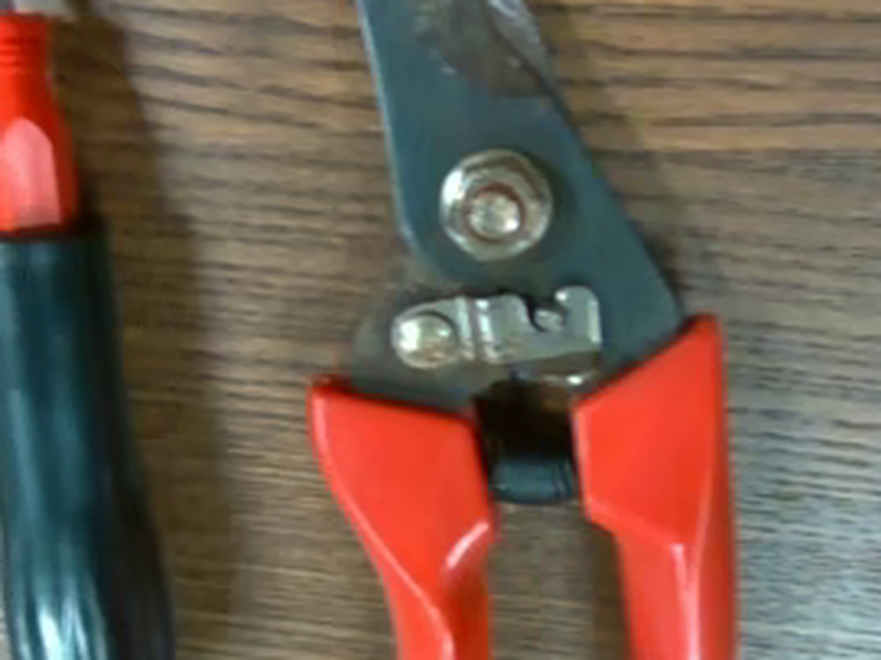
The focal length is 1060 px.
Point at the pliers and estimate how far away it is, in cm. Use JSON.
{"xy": [525, 388], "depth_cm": 13.2}
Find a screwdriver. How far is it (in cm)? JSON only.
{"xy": [86, 590], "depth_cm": 13.3}
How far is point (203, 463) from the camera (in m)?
0.147
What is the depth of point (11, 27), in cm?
11.5
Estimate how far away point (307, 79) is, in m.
0.127
